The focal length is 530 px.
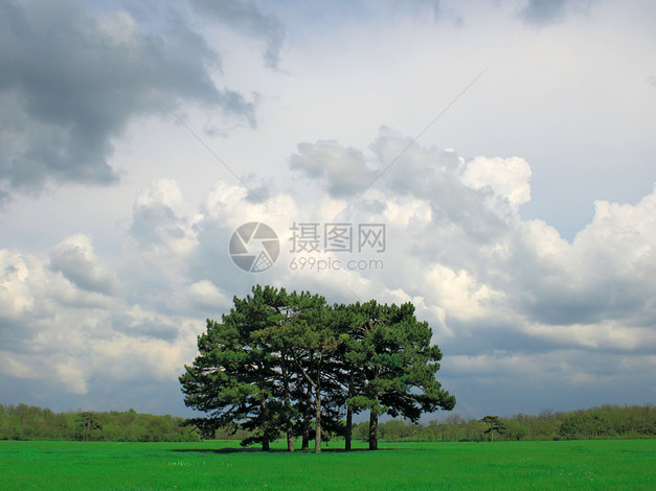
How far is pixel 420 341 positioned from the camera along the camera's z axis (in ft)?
186

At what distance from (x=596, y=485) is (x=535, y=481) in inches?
107

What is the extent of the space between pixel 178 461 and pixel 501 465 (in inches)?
897

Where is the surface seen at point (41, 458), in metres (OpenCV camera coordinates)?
(-25.82, 19.37, 46.83)

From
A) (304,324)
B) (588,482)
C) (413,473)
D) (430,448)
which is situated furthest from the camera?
(430,448)

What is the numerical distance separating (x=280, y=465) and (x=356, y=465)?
4.99 m

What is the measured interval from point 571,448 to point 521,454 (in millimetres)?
18529

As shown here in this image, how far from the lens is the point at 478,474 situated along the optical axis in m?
28.2

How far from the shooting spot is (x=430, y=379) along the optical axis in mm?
53797

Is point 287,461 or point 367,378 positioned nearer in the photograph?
point 287,461

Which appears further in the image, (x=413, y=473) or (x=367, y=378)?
(x=367, y=378)

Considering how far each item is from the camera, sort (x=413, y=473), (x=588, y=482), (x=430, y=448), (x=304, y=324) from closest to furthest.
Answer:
(x=588, y=482)
(x=413, y=473)
(x=304, y=324)
(x=430, y=448)

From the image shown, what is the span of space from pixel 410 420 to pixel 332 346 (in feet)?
44.0

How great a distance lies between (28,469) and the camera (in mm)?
33156

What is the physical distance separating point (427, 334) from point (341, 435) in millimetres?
14112

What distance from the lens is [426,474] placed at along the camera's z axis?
28184 mm

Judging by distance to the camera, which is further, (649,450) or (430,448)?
(430,448)

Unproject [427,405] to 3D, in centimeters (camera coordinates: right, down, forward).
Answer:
(1036, 1710, 5621)

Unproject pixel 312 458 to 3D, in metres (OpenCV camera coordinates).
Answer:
(-1.31, 17.43, 42.99)

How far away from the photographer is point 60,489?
22292mm

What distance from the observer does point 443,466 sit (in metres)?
34.0

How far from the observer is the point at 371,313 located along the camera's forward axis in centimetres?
5904

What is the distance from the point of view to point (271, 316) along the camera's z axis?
2053 inches
